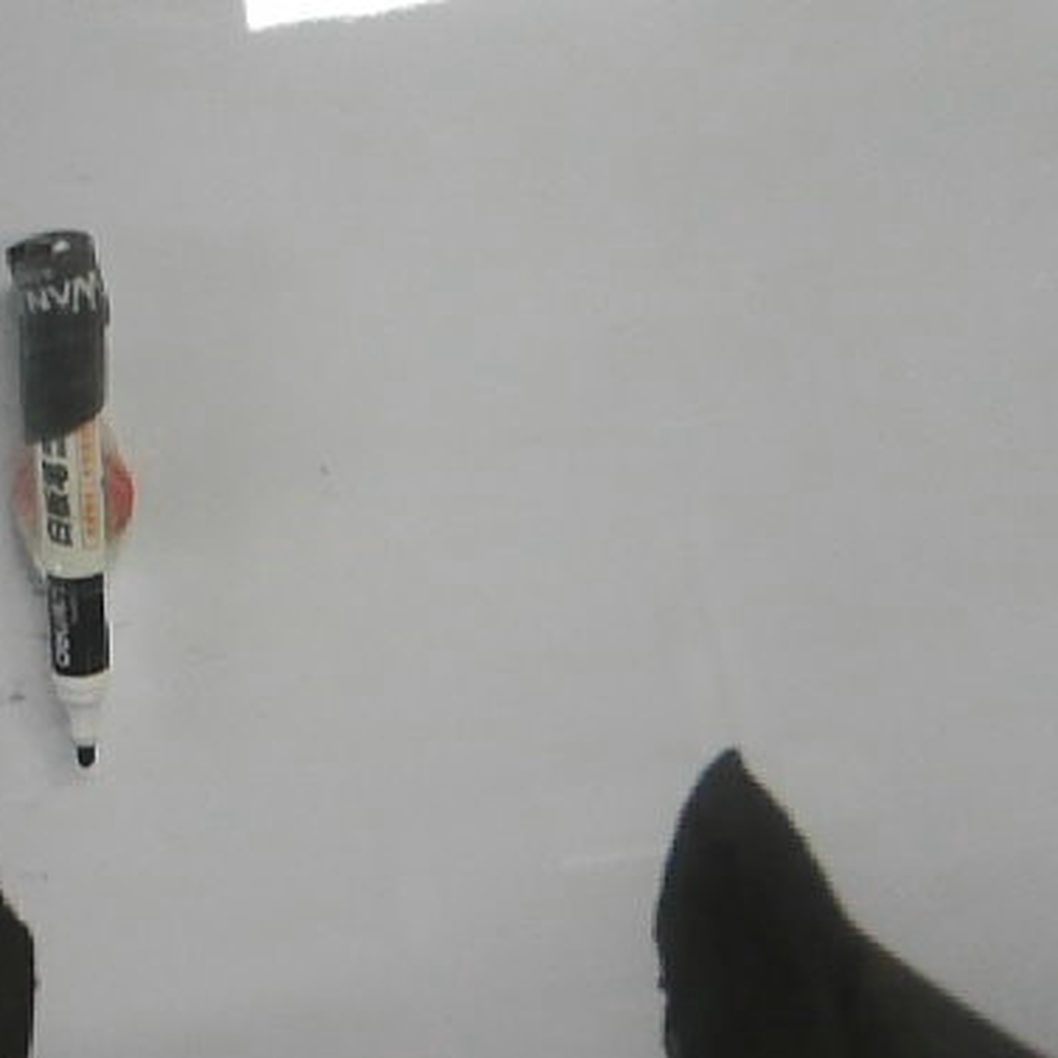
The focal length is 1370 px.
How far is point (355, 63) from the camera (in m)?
0.32
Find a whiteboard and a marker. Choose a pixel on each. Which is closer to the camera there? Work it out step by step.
Whiteboard: at (624, 391), depth ≈ 36.2 cm
Marker: at (63, 301), depth ≈ 30.4 cm
Comparison: 30.4 < 36.2
Answer: marker
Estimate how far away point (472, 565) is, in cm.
37.5
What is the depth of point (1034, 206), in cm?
35.7
